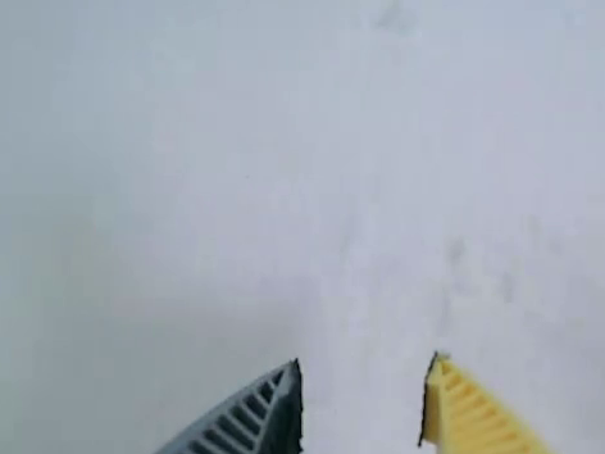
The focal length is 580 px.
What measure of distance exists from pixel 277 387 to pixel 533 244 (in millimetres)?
135

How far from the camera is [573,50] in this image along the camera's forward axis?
0.26 metres

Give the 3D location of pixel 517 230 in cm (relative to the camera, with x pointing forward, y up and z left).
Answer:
(21.3, -0.1, -8.0)

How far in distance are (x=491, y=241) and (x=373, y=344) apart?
0.06 metres

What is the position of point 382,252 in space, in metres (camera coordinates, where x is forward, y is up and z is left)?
(0.211, -0.009, -0.030)

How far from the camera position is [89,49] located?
10.60 inches

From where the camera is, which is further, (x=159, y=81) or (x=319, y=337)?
(x=159, y=81)

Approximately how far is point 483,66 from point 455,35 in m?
0.02

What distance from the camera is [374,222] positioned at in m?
0.22

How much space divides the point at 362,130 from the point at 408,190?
1.36 inches

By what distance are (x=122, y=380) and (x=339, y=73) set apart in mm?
153

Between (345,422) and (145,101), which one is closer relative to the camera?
(345,422)

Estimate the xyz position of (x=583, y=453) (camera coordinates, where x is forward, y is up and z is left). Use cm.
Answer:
(17.2, -7.0, -8.7)

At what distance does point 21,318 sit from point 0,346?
1.1cm

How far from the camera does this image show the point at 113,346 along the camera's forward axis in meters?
0.20

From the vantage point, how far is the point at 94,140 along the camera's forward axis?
0.800 ft

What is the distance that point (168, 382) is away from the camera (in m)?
0.19

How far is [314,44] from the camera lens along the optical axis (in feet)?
0.87

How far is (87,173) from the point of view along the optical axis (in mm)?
236

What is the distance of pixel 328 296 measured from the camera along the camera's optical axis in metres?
0.20

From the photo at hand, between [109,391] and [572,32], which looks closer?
[109,391]
